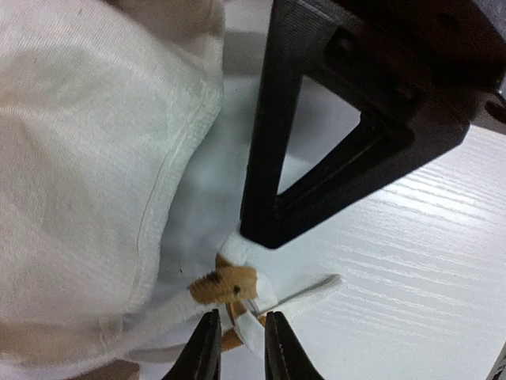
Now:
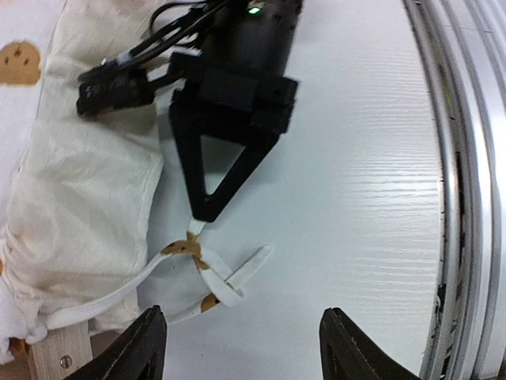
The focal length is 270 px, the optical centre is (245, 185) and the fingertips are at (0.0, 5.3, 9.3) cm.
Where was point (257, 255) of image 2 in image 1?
[321, 289]
